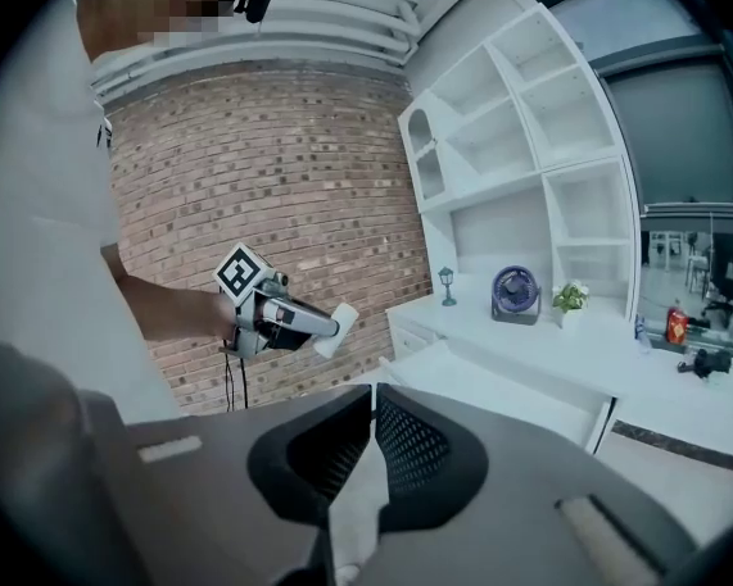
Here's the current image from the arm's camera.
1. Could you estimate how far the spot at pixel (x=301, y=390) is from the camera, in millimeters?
1037 mm
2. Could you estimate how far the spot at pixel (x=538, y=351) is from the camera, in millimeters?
393 mm
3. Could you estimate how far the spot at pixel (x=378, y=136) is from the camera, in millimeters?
1061 mm
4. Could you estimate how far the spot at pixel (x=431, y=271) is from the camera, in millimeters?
1158 mm
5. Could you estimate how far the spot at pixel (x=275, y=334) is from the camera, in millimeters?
291 mm
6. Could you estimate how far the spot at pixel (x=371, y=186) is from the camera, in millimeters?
1085 mm
